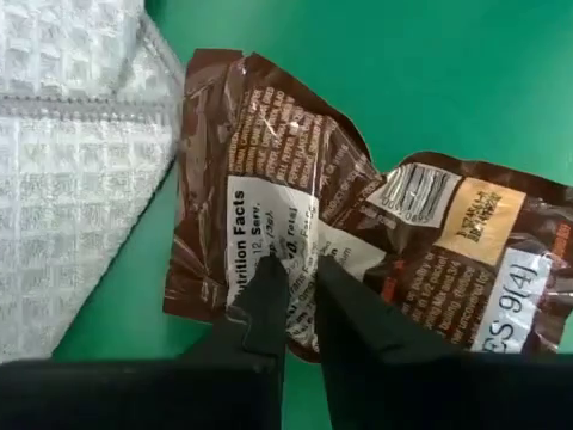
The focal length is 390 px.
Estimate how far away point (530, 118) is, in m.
0.109
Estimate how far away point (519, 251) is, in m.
0.094
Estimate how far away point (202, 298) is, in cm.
10.7
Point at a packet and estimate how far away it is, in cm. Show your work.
Pixel: (464, 237)
Edges: (179, 172), (571, 309)
Apparent size = sqrt((571 - 179)^2 + (309 - 172)^2) = 415 px
True size: about 10.7 cm
Depth = focal length * true size / apparent size = 390 * 10.7 / 415 = 10.1 cm
